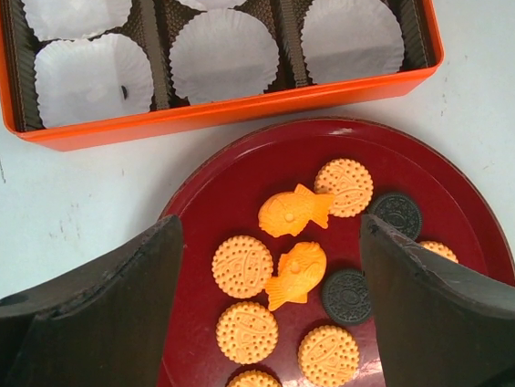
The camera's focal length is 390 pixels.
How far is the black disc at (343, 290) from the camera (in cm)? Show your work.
Actual size ~ 4.3 cm
Edges: (340, 270), (350, 324)
Size in pixels = sqrt((350 - 340)**2 + (324 - 270)**2) = 55 px
Depth = focal length * actual size / size in pixels = 390 * 4.3 / 55 = 30.5 cm
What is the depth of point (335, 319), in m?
0.310
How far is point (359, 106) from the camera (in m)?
0.342
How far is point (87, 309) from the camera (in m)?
0.074
